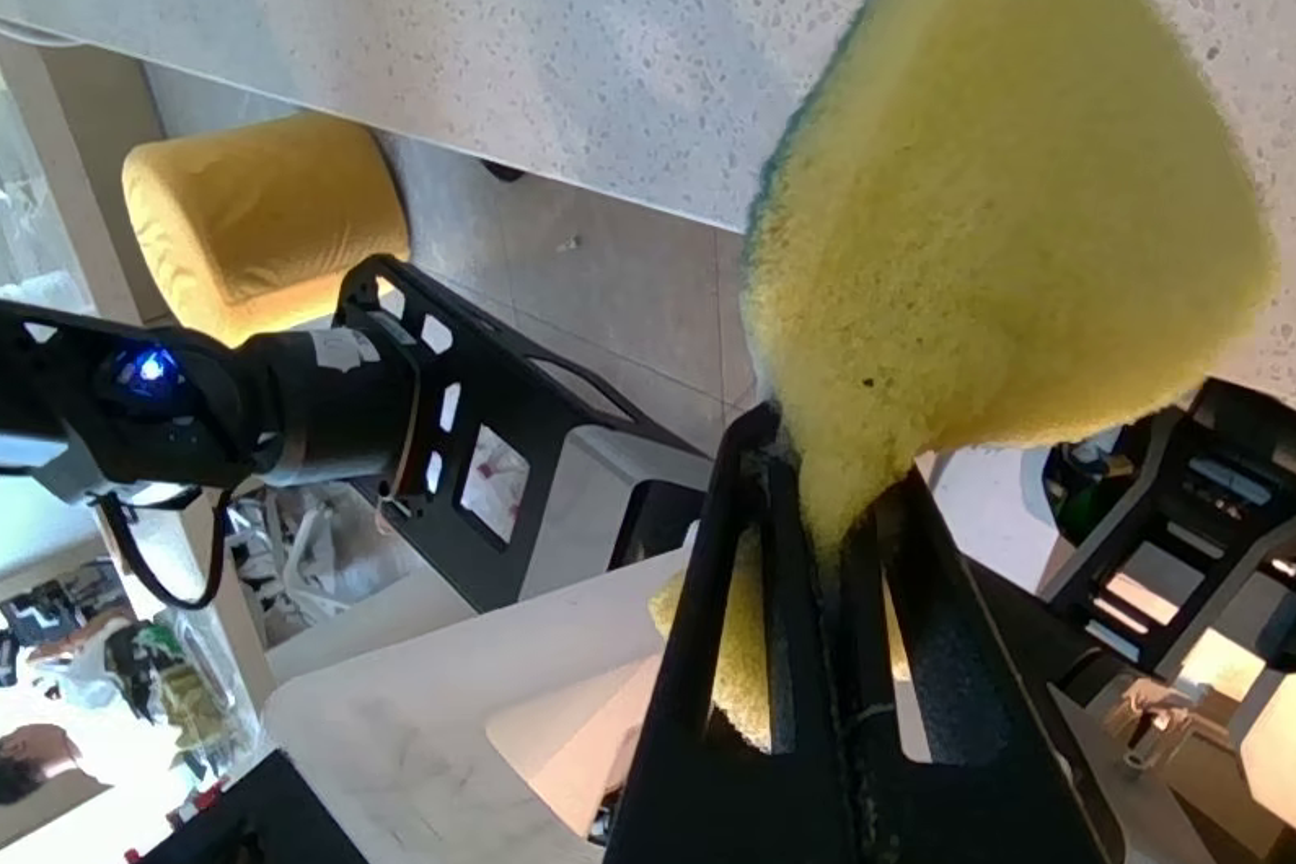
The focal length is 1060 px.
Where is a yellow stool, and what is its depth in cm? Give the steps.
Position in the image: (261, 201)
Edge pixels: (146, 258), (392, 181)
Size in the image = √((392 − 146)² + (258 − 181)²) = 258 px
Physical size ≈ 52.0 cm
Distance from the camera = focal length × physical size / size in the image = 1060 × 52.0 / 258 = 213.6 cm
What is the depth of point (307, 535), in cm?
383.2
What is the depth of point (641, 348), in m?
1.926
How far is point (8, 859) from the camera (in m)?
3.246
